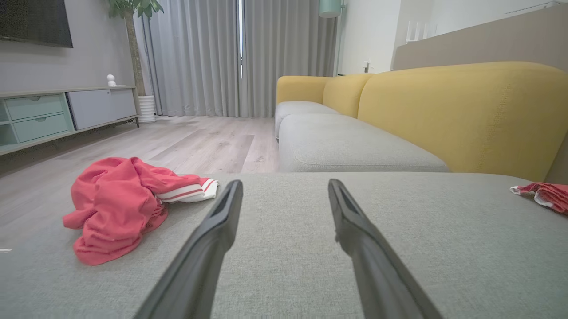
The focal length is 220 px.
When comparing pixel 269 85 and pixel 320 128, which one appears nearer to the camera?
pixel 320 128

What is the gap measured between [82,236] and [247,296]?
21.3 cm

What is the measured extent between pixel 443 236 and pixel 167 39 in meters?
4.170

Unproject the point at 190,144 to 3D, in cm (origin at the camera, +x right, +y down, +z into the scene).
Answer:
(-89.4, -23.9, 205.7)

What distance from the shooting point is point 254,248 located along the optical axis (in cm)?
26.3

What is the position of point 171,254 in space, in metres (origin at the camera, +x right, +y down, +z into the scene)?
(-0.134, 0.101, 0.253)

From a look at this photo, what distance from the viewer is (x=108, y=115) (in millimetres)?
2139

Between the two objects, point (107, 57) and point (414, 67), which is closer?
point (414, 67)

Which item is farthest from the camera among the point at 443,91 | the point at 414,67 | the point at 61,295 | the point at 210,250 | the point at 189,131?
the point at 189,131

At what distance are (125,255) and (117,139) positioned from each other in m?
2.457

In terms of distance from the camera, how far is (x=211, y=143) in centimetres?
211.1

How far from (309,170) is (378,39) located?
197.5 cm

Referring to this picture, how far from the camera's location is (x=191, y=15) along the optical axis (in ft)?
10.440

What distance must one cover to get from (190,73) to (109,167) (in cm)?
368.4

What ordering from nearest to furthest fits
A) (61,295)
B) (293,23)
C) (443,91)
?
(61,295) < (443,91) < (293,23)

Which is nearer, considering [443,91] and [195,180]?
[195,180]

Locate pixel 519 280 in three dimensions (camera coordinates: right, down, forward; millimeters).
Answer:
(263, 125, 225)

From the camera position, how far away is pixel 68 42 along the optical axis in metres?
1.893

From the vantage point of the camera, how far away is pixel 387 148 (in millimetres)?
786

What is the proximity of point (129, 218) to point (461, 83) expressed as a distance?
1.029m

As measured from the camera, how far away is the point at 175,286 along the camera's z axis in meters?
0.056

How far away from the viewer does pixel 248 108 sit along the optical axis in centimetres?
370.2

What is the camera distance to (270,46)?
339.5 centimetres
